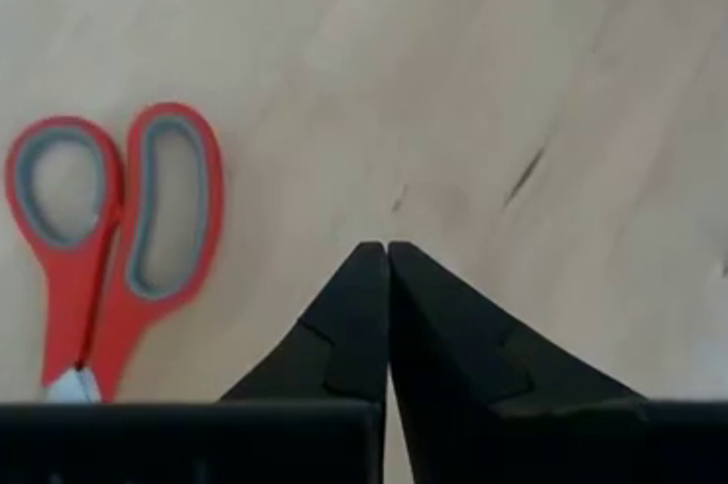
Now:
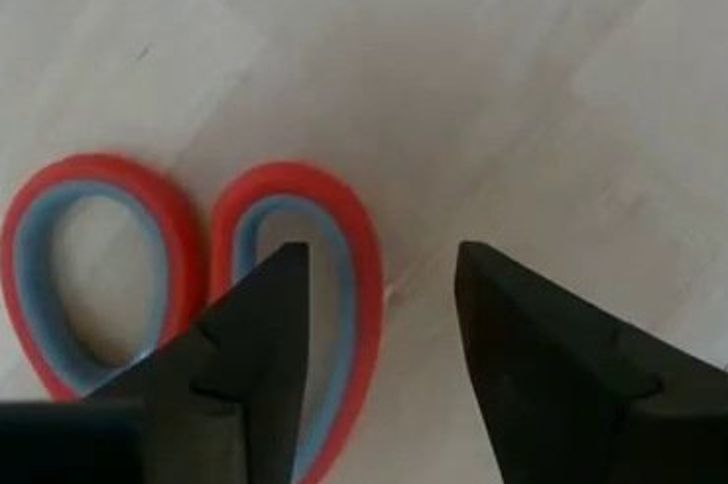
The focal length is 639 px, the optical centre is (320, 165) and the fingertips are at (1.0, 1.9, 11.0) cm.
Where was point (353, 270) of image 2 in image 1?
[206, 163]
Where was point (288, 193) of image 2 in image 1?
[166, 118]
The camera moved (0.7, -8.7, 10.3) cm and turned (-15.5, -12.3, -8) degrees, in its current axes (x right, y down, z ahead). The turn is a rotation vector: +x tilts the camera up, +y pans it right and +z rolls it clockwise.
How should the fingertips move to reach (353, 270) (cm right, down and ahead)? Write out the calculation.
In image 1: (206, 163)
Lens distortion: small
Without the rotation = (206, 163) rotated by (15.5, 12.3, 8) degrees = (357, -20)
Parallax in y = -20 − 270 = -290 px
Pixels from centre = -20 − 165 = -185 px
Depth = (focal length × move down − pixels from centre × move ahead) ÷ parallax = (639 × (-8.7) − (-185) × 10.3) ÷ (-290) = (-5559.3 − (-1905.5)) ÷ (-290) = -3653.8 ÷ (-290) = 12.6 cm
Right of the camera = (x − centre x) × depth ÷ focal length = (353 − 320) × 12.6 ÷ 639 = 0.7 cm
Down from the camera = (y − centre y) × depth ÷ focal length = (270 − 165) × 12.6 ÷ 639 = 2.1 cm
Offset = (right, down, depth) − fingertips = (0.7, 2.1, 12.6) − (1.0, 1.9, 11.0) = (-0.3, 0.2, 1.6) cm
Between the fingers? maybe
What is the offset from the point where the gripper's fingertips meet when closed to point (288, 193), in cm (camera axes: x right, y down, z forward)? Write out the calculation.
In image 1: (166, 118)
Lens distortion: small
Without the rotation = (166, 118) rotated by (15.5, 12.3, 8) degrees = (322, -73)
Parallax in y = -73 − 193 = -266 px
Pixels from centre = -73 − 165 = -238 px
Depth = (focal length × move down − pixels from centre × move ahead) ÷ parallax = (639 × (-8.7) − (-238) × 10.3) ÷ (-266) = (-5559.3 − (-2451.4)) ÷ (-266) = -3107.9 ÷ (-266) = 11.7 cm
Right of the camera = (x − centre x) × depth ÷ focal length = (288 − 320) × 11.7 ÷ 639 = -0.6 cm
Down from the camera = (y − centre y) × depth ÷ focal length = (193 − 165) × 11.7 ÷ 639 = 0.5 cm
Offset = (right, down, depth) − fingertips = (-0.6, 0.5, 11.7) − (1.0, 1.9, 11.0) = (-1.6, -1.4, 0.7) cm
Between the fingers? maybe
